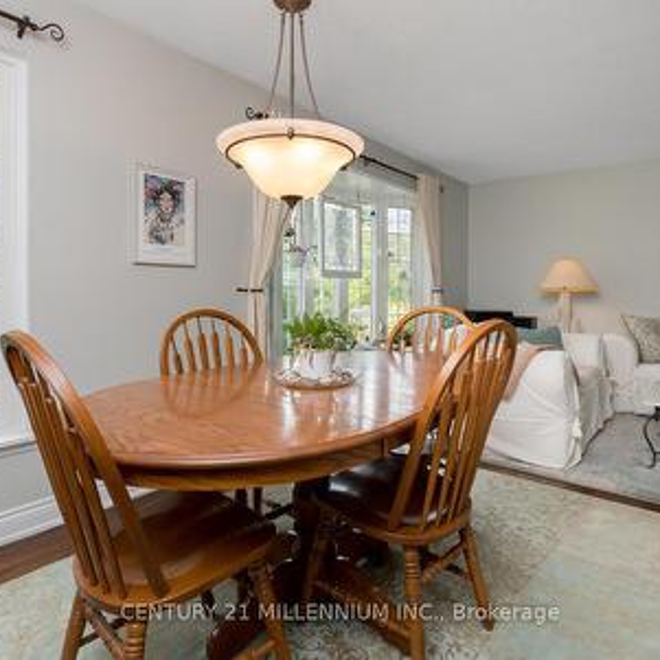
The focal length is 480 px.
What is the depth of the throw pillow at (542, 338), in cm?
404.7
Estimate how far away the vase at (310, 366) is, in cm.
170.4
